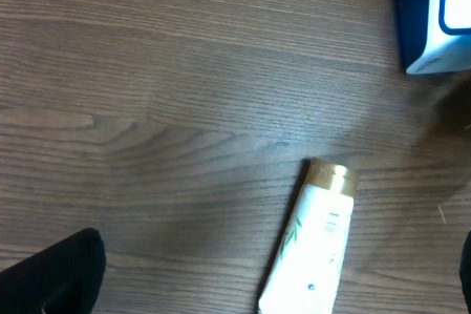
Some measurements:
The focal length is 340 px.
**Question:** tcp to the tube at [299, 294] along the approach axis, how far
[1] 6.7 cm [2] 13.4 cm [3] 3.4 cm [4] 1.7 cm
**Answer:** [2] 13.4 cm

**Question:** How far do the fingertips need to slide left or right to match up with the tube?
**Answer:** Right 1.9 cm

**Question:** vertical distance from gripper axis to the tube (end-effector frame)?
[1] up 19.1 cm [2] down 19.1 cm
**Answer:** [2] down 19.1 cm

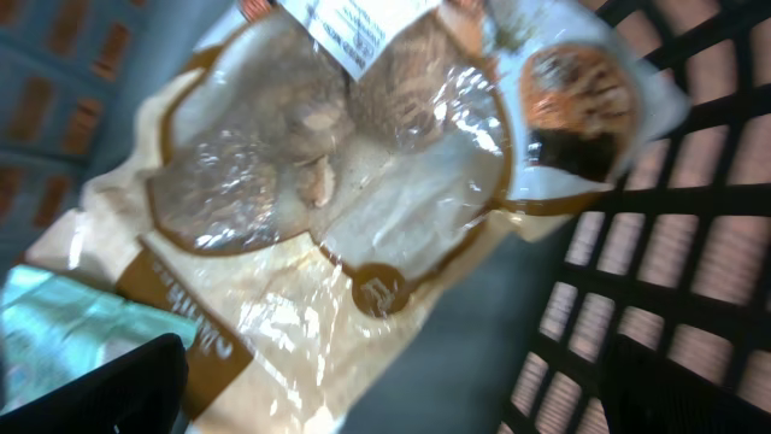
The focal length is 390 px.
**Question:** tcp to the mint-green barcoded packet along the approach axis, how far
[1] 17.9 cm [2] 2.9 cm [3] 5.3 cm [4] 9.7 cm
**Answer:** [3] 5.3 cm

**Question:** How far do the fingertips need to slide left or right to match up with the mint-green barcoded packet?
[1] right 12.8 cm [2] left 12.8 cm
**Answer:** [2] left 12.8 cm

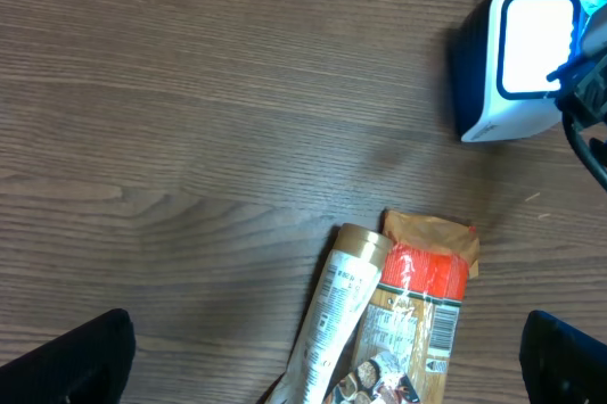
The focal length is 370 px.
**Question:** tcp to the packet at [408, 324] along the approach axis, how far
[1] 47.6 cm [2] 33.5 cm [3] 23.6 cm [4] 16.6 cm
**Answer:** [4] 16.6 cm

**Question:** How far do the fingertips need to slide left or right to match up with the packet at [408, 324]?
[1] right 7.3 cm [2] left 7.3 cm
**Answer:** [1] right 7.3 cm

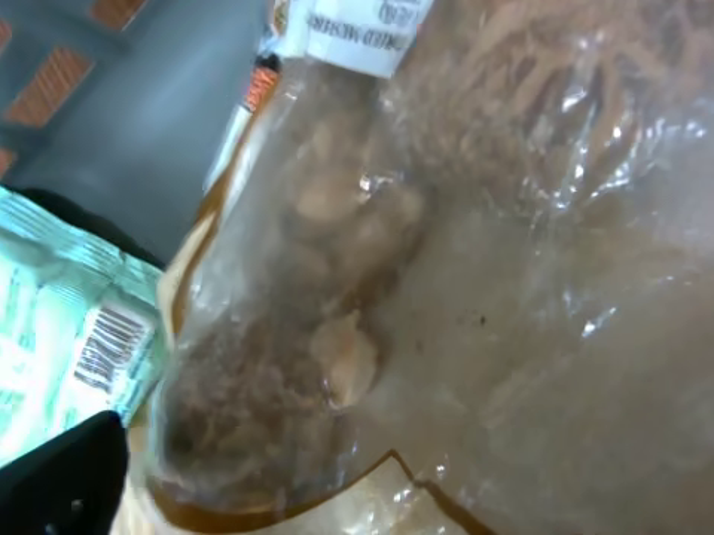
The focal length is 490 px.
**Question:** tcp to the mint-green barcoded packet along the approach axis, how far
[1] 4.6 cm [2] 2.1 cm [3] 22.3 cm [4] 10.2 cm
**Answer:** [1] 4.6 cm

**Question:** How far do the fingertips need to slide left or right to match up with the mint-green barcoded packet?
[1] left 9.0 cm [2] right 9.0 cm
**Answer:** [1] left 9.0 cm

